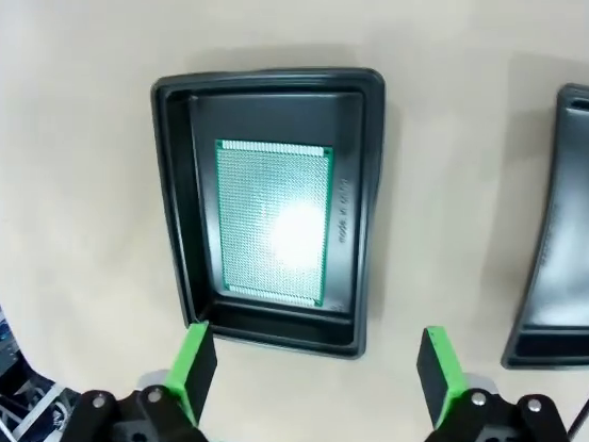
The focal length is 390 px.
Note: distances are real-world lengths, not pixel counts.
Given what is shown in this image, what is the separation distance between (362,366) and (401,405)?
5.8 centimetres

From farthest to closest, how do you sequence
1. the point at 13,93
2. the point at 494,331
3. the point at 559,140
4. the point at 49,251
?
1. the point at 49,251
2. the point at 13,93
3. the point at 494,331
4. the point at 559,140

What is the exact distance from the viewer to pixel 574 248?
0.207 m

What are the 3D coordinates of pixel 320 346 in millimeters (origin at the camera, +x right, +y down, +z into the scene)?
(18, 89, 261)

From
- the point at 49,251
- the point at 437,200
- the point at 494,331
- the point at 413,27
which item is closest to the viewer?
the point at 413,27

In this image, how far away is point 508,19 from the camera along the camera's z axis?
172 mm

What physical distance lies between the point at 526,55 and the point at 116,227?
33.0cm

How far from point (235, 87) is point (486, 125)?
153 millimetres

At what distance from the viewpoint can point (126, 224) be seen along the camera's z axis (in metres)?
0.301

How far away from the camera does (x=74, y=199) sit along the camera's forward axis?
0.310 metres

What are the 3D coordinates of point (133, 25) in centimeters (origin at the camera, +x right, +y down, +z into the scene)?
(-11.7, -14.1, 23.3)

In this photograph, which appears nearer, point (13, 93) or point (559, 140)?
point (559, 140)

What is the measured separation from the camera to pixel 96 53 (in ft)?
0.816

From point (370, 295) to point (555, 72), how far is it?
195 millimetres

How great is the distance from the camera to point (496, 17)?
17.4 cm

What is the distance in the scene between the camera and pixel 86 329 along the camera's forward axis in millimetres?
381

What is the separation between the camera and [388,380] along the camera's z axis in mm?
293

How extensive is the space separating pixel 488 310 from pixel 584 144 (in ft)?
0.441

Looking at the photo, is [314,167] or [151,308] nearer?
[314,167]

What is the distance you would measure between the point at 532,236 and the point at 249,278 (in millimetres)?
205

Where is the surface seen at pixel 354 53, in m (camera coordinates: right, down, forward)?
(0.034, -0.098, 0.206)

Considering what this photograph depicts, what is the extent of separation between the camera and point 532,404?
0.081m

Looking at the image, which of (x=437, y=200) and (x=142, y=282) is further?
(x=142, y=282)
